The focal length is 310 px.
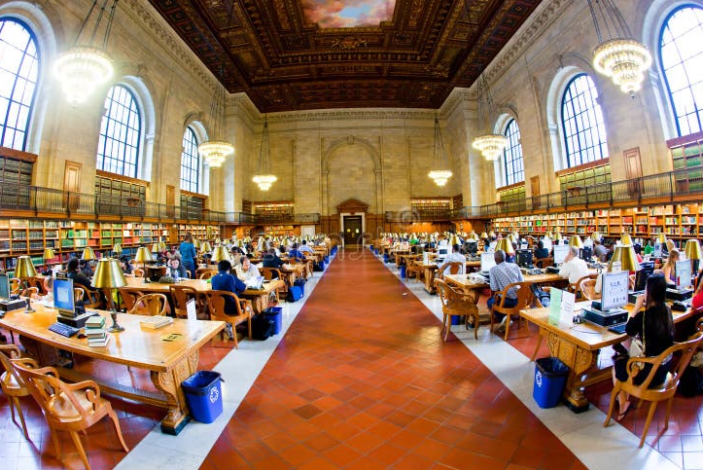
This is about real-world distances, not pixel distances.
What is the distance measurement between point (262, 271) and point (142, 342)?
4.13 metres

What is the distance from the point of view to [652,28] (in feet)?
32.5

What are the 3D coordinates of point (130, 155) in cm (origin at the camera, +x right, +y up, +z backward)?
(-1002, 361, -1382)

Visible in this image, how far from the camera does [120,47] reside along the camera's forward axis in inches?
466

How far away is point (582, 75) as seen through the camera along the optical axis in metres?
13.4

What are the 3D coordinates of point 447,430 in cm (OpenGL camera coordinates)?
(73, -150, -240)

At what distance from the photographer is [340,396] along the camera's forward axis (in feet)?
9.60

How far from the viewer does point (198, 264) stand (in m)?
8.50

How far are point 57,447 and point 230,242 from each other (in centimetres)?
1082

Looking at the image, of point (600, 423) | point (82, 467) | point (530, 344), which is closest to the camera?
point (82, 467)

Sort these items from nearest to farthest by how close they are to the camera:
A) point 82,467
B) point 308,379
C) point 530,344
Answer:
point 82,467 < point 308,379 < point 530,344

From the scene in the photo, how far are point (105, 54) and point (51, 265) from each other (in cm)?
562

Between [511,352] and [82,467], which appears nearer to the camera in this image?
[82,467]

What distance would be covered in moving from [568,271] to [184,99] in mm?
18602

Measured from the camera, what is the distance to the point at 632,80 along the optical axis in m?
7.90

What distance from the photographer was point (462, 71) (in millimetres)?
18379

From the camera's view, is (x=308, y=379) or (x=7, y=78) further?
(x=7, y=78)

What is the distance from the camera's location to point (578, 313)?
310 cm

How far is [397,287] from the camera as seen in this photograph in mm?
8329

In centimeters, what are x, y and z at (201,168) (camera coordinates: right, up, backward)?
(-969, 426, -1976)

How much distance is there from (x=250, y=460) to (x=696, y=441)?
3.09 m

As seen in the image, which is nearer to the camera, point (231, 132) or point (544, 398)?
point (544, 398)

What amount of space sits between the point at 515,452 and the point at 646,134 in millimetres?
12779
